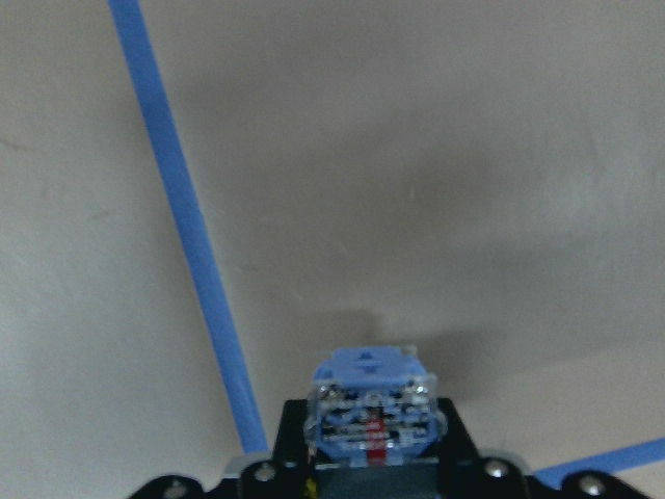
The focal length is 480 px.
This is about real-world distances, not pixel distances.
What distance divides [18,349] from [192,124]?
106mm

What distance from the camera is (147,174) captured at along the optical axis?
0.168 m

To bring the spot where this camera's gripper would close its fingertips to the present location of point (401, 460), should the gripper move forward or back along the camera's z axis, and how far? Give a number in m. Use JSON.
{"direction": "back", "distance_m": 0.031}

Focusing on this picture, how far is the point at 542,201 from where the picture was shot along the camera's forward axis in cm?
17.6

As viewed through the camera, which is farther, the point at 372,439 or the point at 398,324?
the point at 398,324

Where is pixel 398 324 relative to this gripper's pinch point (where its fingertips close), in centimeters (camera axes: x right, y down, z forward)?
(1.1, -3.0, 2.0)

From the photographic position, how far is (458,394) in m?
0.186

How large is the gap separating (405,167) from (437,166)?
12mm

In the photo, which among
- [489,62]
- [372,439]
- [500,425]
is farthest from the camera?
[500,425]

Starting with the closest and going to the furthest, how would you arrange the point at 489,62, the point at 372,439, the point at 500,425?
the point at 372,439
the point at 489,62
the point at 500,425

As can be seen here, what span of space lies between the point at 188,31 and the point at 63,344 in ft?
0.396

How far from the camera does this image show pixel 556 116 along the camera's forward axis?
17.2cm

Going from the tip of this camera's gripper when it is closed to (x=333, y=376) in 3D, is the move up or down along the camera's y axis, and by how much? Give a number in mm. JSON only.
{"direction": "up", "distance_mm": 20}

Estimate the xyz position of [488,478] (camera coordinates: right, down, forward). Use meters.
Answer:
(0.034, 0.052, 0.109)

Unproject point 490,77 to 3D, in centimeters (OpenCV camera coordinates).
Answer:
(5.4, -6.0, 16.9)

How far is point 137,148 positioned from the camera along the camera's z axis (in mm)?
167

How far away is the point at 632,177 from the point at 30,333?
0.228 m

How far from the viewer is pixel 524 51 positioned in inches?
6.62

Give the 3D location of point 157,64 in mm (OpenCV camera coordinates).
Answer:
(-61, -63, 164)

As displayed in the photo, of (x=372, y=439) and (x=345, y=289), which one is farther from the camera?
(x=345, y=289)

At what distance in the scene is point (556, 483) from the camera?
0.193 metres

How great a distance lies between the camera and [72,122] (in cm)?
16.5

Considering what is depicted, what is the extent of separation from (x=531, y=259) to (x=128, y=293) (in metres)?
0.149

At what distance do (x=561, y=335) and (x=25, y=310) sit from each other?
200 millimetres

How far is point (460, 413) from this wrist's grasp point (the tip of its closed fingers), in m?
0.045

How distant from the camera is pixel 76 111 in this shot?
165mm
